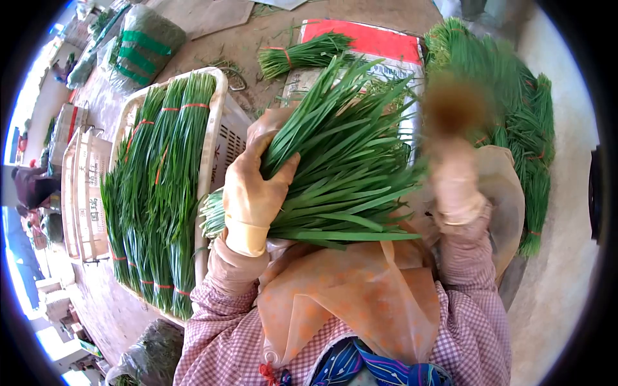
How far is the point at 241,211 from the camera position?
0.215m

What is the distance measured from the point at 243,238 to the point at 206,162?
228mm

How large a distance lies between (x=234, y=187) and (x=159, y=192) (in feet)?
0.970

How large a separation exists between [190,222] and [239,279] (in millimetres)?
212

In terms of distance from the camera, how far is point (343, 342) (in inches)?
5.99

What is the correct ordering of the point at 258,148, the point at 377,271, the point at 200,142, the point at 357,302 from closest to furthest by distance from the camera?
the point at 357,302
the point at 258,148
the point at 377,271
the point at 200,142

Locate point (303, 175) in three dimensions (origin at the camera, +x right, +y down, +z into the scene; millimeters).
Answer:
(0, -24, 247)

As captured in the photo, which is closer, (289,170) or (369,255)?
(289,170)

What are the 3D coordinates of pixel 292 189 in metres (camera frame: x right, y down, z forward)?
(-0.014, -0.007, 0.257)

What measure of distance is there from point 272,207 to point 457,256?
0.278 meters

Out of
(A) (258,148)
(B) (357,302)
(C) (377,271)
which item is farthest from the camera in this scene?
(C) (377,271)

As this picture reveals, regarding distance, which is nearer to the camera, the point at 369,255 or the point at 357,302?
the point at 357,302

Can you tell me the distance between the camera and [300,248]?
1.078ft

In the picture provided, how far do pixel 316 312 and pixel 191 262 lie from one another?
323 mm

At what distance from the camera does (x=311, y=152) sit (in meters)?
0.255

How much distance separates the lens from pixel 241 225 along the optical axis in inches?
8.55

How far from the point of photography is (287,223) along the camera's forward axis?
10.33 inches

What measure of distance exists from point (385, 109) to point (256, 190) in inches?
24.96

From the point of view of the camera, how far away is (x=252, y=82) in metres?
0.738

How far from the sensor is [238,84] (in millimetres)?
750

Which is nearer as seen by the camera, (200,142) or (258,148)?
(258,148)

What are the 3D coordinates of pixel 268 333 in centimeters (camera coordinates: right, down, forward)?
(-3.6, 14.2, 16.3)

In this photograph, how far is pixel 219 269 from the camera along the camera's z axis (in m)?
0.219
